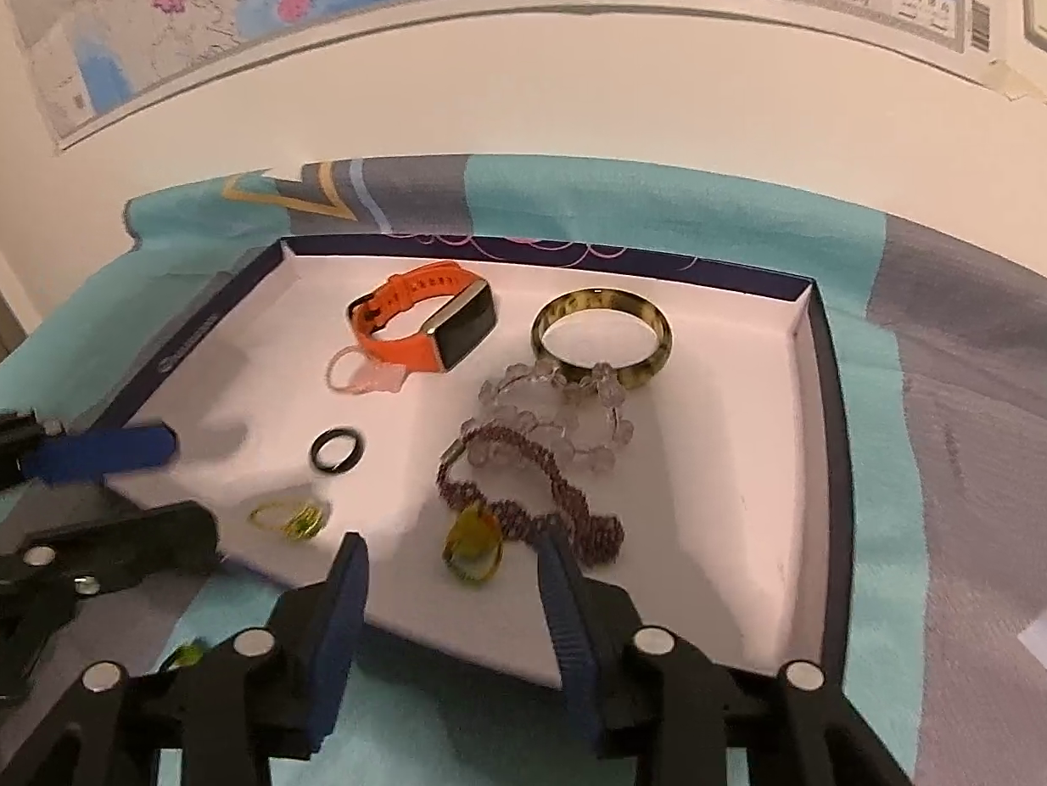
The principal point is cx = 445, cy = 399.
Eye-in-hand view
Query: Estimate the offset from the camera to the yellow-green pendant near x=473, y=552 in mm, expressed along x right, y down, z forward.
Result: [7, 42, 159]
Query: Provide the 3D position vector of the orange smartwatch in the camera's frame, axes x right, y down, z forward, in mm.
Result: [5, -41, 221]
